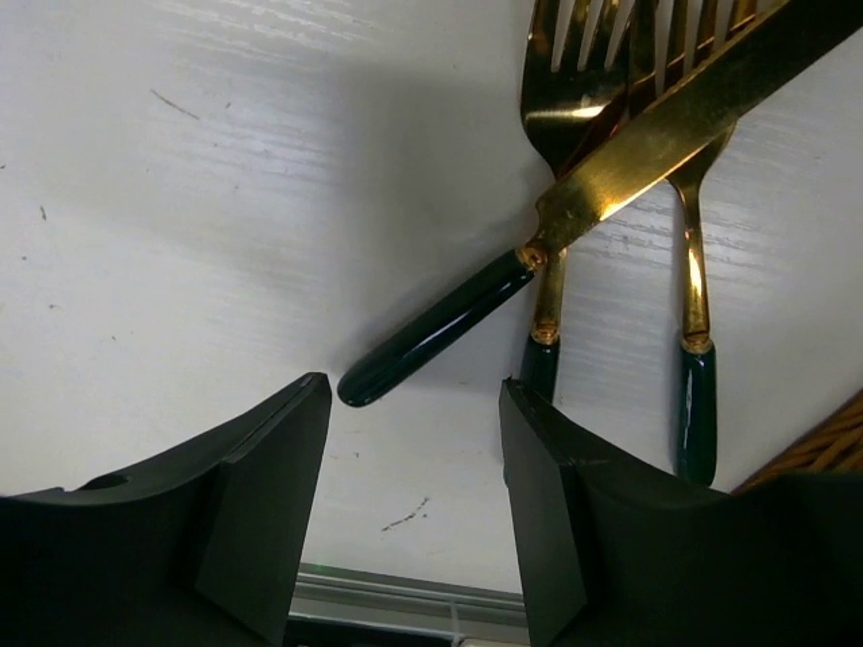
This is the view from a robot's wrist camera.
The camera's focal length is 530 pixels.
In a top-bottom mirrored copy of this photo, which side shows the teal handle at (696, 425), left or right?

right

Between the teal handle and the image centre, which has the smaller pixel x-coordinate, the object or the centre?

the centre

